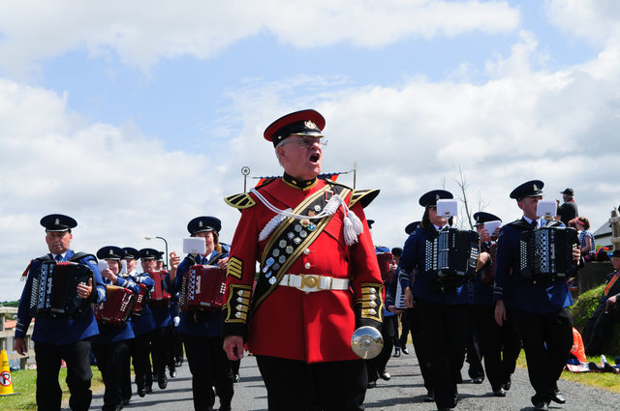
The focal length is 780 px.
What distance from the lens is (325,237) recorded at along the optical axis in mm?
4871

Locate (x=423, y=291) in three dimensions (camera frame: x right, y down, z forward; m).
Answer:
(1.37, 1.04, 9.34)

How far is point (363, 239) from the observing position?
494cm

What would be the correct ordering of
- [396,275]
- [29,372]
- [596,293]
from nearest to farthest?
[396,275] → [596,293] → [29,372]

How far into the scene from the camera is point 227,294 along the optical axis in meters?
4.91

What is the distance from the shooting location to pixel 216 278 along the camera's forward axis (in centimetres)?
962

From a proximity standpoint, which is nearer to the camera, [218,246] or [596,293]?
[218,246]

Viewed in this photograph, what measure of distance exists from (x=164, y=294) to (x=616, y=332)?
865cm

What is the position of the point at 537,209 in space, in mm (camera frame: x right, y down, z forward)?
(2576, 44, 8789)

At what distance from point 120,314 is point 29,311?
2539 mm

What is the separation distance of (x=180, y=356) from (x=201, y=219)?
12.6 metres

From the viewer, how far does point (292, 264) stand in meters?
4.80

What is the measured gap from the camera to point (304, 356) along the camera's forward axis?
15.3 feet

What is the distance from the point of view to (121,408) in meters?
11.1

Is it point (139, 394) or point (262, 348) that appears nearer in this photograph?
point (262, 348)

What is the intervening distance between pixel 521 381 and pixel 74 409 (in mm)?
6626

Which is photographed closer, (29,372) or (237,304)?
(237,304)

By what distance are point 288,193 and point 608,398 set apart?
252 inches

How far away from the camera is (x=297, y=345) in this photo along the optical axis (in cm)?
468

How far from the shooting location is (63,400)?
13.4 meters

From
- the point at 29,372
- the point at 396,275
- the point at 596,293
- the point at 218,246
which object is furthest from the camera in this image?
the point at 29,372

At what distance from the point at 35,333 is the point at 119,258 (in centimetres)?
462

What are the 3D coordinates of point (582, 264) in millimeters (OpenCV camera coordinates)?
(3172, 687, 9016)
